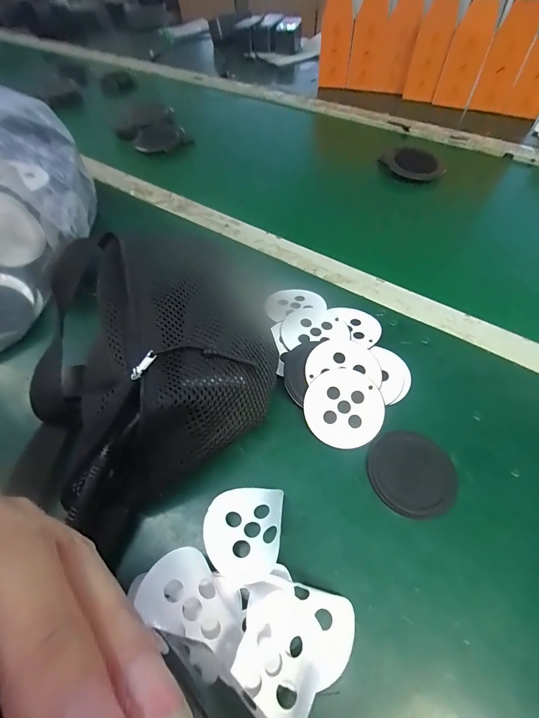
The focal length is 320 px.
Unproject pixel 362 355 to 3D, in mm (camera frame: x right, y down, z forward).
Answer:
(81, -3, 277)

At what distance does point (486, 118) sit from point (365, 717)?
0.851m

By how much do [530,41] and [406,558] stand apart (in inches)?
30.89

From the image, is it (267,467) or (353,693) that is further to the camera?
(267,467)

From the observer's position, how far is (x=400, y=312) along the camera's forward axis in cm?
32.4

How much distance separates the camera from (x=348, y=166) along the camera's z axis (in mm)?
728

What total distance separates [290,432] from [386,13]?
2.496 ft

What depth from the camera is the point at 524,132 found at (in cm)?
59.4

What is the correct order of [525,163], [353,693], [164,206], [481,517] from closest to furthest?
1. [353,693]
2. [481,517]
3. [164,206]
4. [525,163]

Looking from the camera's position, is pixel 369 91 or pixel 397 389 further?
pixel 369 91

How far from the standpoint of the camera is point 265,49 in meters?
0.803

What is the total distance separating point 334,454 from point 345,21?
786 mm

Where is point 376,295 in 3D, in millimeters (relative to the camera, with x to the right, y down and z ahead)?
(114, -68, 340)

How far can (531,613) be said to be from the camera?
186 millimetres

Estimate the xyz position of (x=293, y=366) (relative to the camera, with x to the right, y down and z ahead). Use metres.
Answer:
(0.020, 0.006, 0.267)

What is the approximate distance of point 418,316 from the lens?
31.8cm

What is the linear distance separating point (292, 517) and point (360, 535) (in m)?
0.046

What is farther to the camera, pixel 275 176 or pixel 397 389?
pixel 275 176

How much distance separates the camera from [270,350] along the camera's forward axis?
25.8 centimetres

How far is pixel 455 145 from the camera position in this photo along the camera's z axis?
21.28 inches

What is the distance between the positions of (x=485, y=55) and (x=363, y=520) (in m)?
0.764

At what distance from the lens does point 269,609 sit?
0.186 m

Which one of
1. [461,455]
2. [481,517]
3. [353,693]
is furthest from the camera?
[461,455]
